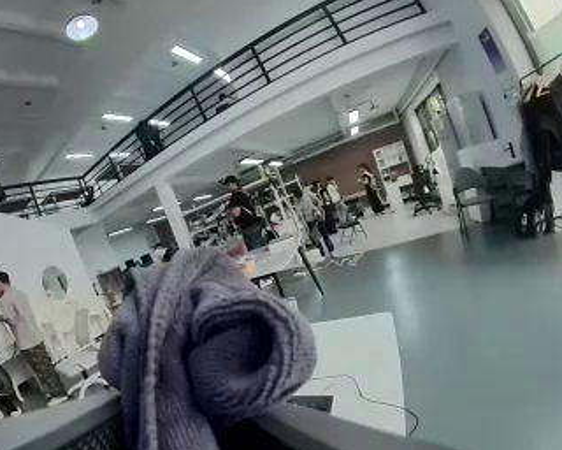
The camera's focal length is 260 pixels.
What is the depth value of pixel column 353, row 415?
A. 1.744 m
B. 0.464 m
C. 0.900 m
B
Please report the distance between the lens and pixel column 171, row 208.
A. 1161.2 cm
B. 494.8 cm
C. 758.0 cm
B
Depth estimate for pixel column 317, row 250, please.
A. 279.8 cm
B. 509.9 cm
B
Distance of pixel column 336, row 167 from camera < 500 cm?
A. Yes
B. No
B
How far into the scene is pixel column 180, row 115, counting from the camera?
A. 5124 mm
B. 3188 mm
A
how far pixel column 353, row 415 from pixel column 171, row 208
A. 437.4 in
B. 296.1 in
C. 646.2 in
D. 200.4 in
D
